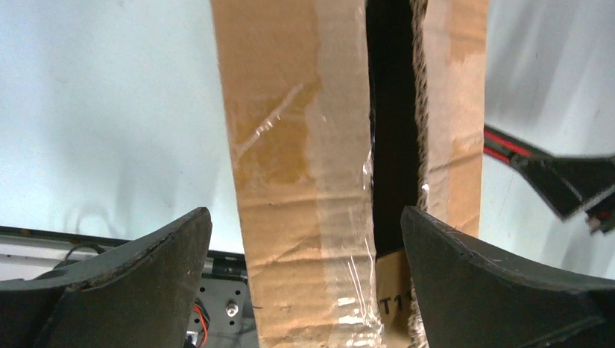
point (77, 54) distance to camera = 0.306 meters
viewer distance to point (334, 257) = 0.160 meters
depth to point (350, 121) = 0.146 meters
